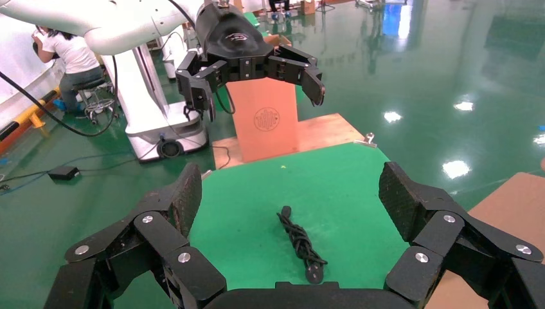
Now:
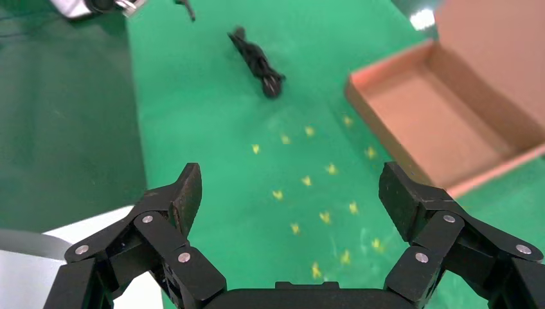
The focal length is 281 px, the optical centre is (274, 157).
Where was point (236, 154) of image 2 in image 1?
out of view
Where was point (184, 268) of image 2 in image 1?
on the gripper
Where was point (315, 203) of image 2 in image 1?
out of view
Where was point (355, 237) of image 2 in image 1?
out of view
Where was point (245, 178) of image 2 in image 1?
out of view
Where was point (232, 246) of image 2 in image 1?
out of view
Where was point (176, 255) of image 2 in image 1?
on the gripper
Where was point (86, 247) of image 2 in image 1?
on the gripper
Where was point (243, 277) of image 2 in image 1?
out of view
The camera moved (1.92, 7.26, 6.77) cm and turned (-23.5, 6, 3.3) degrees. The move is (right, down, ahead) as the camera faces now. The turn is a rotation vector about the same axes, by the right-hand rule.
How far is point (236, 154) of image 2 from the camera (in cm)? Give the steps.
In image 1: out of view, so can't triangulate
Estimated depth ≈ 42.4 cm
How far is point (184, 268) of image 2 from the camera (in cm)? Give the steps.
In image 1: it moves with the camera, so can't triangulate
Estimated depth ≈ 7.8 cm
